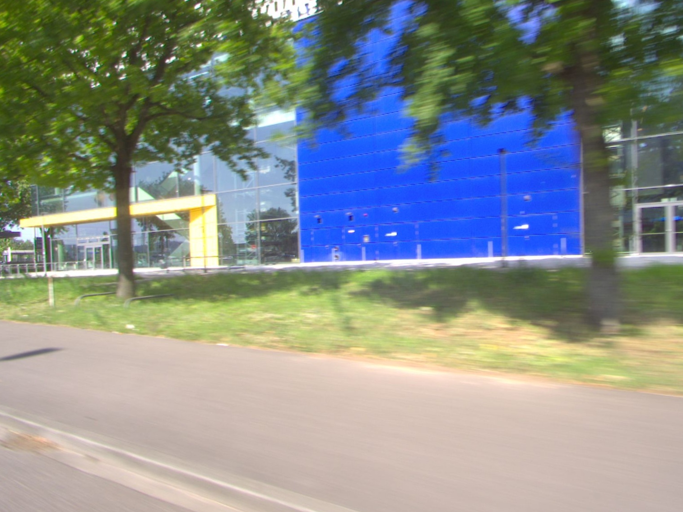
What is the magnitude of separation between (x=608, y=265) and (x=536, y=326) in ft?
5.23

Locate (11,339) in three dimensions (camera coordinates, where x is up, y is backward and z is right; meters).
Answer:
(-1.44, -8.33, -5.84)

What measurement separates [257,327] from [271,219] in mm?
23096

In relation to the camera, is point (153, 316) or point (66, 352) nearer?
point (66, 352)

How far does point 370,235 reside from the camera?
26615 millimetres

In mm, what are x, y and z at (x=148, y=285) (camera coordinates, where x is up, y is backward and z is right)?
(-1035, -16364, -6844)

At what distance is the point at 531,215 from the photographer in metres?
21.8

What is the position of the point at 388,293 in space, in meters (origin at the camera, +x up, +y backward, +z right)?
(-0.93, -11.17, 1.21)

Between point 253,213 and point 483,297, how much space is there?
23818mm

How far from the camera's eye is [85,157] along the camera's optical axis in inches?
546

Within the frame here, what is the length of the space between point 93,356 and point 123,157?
7562 mm

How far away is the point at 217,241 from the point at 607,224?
3000 centimetres

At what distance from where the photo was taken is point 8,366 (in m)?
6.38

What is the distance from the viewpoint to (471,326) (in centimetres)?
732

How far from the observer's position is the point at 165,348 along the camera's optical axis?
7.09 meters

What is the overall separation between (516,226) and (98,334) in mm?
19371

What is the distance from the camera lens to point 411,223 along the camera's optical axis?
25223 millimetres

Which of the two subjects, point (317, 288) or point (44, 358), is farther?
point (317, 288)

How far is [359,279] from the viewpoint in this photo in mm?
13167

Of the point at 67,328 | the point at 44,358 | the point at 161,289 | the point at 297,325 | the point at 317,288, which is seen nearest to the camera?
the point at 44,358

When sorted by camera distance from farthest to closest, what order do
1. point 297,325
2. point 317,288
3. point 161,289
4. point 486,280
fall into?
1. point 161,289
2. point 317,288
3. point 486,280
4. point 297,325

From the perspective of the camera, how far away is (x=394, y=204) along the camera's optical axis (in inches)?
1015

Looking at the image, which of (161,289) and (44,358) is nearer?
(44,358)
